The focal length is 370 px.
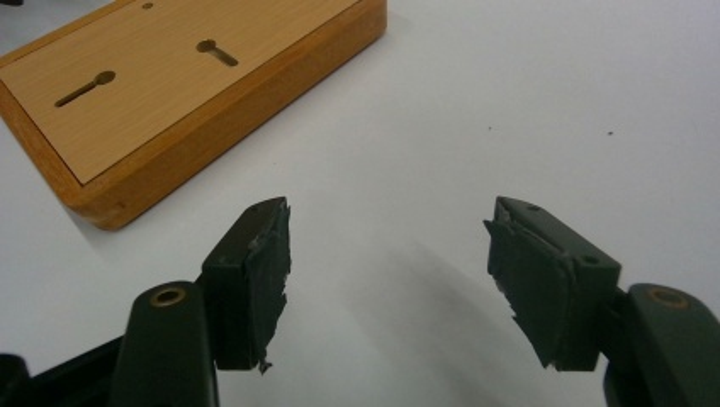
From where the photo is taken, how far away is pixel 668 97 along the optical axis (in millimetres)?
165

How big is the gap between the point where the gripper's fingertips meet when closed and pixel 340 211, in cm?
3.7

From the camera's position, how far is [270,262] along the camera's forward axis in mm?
80

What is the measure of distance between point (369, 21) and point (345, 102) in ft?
0.149

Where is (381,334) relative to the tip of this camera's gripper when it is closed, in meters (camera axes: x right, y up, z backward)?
(-0.002, -0.036, -0.008)

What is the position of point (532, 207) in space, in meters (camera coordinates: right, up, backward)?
(0.042, -0.001, -0.090)

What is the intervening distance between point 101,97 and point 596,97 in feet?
0.726

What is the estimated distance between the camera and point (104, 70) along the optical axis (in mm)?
169

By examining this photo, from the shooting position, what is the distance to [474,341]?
117 mm

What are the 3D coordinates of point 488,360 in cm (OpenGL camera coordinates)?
(4.0, -4.9, -11.4)

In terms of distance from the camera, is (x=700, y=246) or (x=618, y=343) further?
(x=700, y=246)

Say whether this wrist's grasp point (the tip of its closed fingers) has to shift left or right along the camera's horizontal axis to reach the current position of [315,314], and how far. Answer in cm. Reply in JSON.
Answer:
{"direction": "left", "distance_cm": 2.4}

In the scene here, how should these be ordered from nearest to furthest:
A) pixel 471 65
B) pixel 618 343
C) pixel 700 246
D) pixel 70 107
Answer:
pixel 618 343, pixel 700 246, pixel 70 107, pixel 471 65

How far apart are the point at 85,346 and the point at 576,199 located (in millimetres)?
184

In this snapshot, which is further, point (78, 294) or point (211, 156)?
point (211, 156)

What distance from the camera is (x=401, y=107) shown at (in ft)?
0.567

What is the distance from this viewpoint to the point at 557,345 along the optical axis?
7.0cm

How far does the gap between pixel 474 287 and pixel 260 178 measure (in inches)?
3.76

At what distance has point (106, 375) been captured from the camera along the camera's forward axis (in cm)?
6.1

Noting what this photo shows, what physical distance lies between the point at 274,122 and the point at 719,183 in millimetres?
183

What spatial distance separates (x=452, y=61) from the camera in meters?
0.187

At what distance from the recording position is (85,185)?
13.4cm

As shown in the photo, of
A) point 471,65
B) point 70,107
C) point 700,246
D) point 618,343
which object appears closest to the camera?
point 618,343

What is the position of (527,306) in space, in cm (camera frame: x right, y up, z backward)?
(3.7, -2.2, -8.0)

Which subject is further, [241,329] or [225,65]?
[225,65]

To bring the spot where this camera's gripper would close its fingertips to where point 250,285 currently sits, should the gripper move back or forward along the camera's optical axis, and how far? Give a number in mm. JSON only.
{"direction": "back", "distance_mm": 44}
